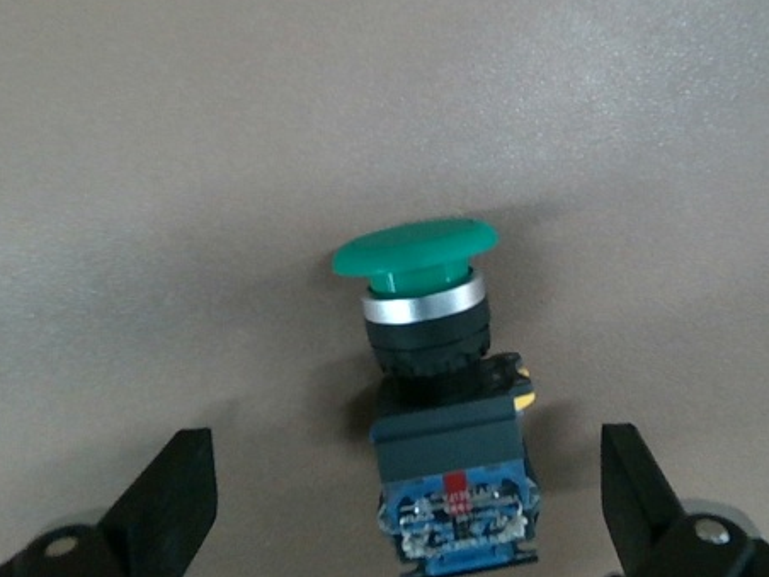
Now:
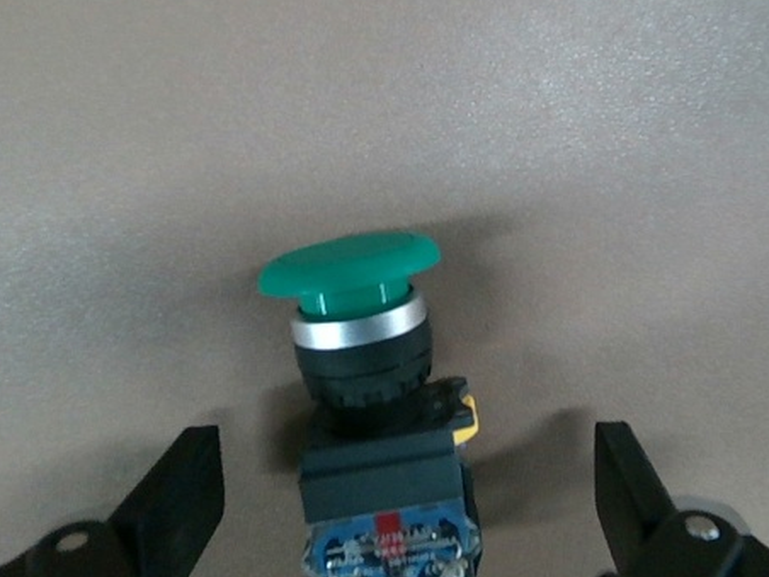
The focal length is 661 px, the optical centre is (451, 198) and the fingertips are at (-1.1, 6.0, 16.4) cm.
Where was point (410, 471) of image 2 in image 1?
[475, 434]
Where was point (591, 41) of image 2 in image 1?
[630, 40]
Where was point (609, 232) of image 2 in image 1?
[649, 216]
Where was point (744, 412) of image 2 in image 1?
out of view
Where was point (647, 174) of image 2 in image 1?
[684, 162]
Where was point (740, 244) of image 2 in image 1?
out of view
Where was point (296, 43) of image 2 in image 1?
[357, 46]
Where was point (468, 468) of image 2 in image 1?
[523, 436]
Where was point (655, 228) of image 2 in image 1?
[692, 212]
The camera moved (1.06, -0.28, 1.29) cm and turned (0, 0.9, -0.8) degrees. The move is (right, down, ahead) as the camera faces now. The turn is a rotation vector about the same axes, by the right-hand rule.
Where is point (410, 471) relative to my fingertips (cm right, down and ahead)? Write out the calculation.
Match in image 1: (475, 434)
Lens distortion: small
Without the rotation = (475, 434) rotated by (0, -0.9, 0.8) degrees = (461, 434)
Parallax in x = 461 - 410 = 51 px
Pixels from centre = 461 - 451 = 10 px
Depth = (focal length * move right - pixels from centre * move ahead) / parallax = (661 * 1.06 - 10 * 1.29) / 51 = (700.66 - 12.9) / 51 = 687.76 / 51 = 13.5 cm
Right of the camera = (x - centre x) * depth / focal length = (410 - 451) * 13.5 / 661 = -0.8 cm
Down from the camera = (y - centre y) * depth / focal length = (471 - 198) * 13.5 / 661 = 5.6 cm
Offset = (right, down, depth) - fingertips = (-0.8, 5.6, 13.5) - (-1.1, 6.0, 16.4) = (0.3, -0.4, -2.9) cm
If I closed now, would that point be between the fingertips? maybe
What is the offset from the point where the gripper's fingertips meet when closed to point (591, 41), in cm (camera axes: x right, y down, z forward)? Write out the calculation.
Match in image 1: (630, 40)
Lens distortion: small
Without the rotation = (630, 40) rotated by (0, -0.9, 0.8) degrees = (621, 43)
Parallax in x = 621 - 591 = 30 px
Pixels from centre = 621 - 451 = 170 px
Depth = (focal length * move right - pixels from centre * move ahead) / parallax = (661 * 1.06 - 170 * 1.29) / 30 = (700.66 - 219.3) / 30 = 481.36 / 30 = 16.0 cm
Right of the camera = (x - centre x) * depth / focal length = (591 - 451) * 16.0 / 661 = 3.4 cm
Down from the camera = (y - centre y) * depth / focal length = (41 - 198) * 16.0 / 661 = -3.8 cm
Offset = (right, down, depth) - fingertips = (3.4, -3.8, 16.0) - (-1.1, 6.0, 16.4) = (4.5, -9.8, -0.4) cm
If I closed now, would that point be between the fingertips? no
